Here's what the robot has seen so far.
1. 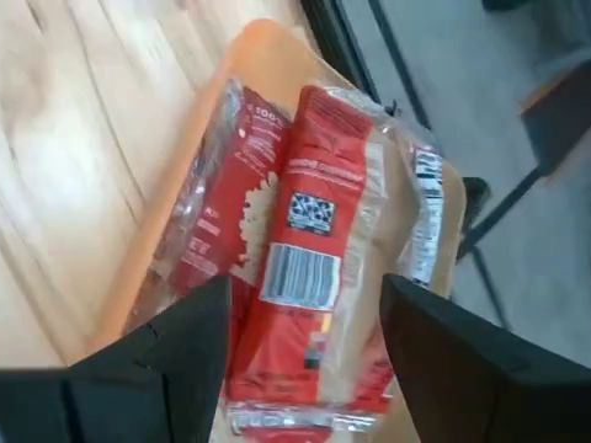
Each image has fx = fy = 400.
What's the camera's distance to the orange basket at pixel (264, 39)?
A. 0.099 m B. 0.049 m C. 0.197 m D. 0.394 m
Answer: C. 0.197 m
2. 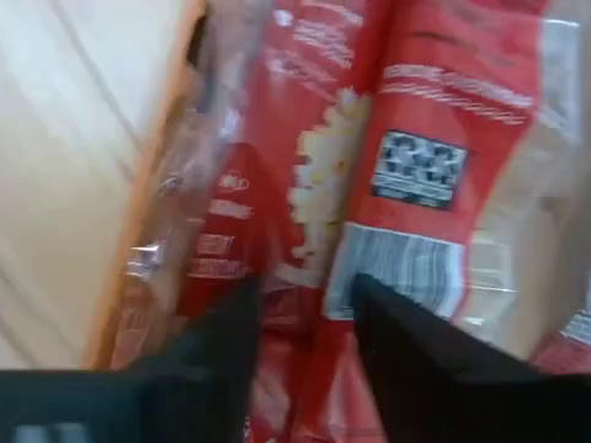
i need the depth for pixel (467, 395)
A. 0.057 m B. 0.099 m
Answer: A. 0.057 m
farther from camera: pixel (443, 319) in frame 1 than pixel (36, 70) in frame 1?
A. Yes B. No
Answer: B. No
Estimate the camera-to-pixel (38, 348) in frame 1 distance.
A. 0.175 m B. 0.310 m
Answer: A. 0.175 m
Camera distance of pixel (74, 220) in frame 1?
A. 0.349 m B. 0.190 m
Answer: B. 0.190 m
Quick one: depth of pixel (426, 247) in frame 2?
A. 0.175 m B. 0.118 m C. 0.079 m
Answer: B. 0.118 m
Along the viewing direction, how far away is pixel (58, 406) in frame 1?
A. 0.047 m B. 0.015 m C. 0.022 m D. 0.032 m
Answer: D. 0.032 m
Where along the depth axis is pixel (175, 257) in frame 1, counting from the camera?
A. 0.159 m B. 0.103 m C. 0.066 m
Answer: A. 0.159 m
